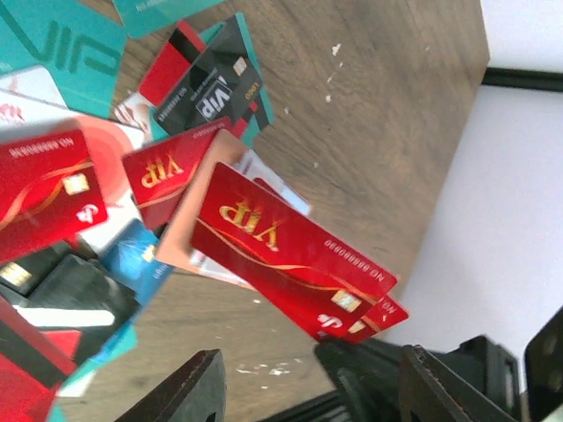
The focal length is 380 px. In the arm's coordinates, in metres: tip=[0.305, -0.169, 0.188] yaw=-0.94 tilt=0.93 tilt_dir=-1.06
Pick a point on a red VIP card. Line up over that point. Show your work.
Red VIP card: pixel (52, 201)
Where the gripper would land: (37, 202)
Offset right in the image ≈ 0.006 m
Offset up in the image ≈ -0.002 m
Image right, in the arm's axes = (cos(yaw), sin(yaw)) = (cos(-0.94), sin(-0.94)) = (0.590, -0.808)
Image up, in the arm's axes = (-sin(yaw), cos(yaw)) = (0.808, 0.590)
Move = offset right × image right + offset up × image up = 0.006 × (0.590, -0.808) + (-0.002) × (0.808, 0.590) = (0.002, -0.006) m
Goal = tip + move = (0.305, -0.169) + (0.002, -0.006) = (0.307, -0.175) m
Distance to move = √(0.002² + (-0.006)²) = 0.006 m
Already lined up (within 0.02 m)? 0.006 < 0.02, so yes
